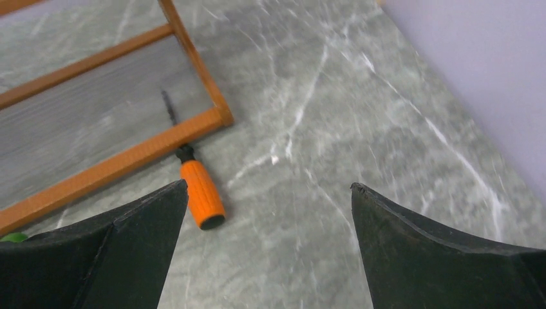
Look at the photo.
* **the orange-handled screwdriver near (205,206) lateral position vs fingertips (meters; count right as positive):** -0.054
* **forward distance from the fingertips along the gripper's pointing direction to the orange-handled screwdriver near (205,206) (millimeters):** 32
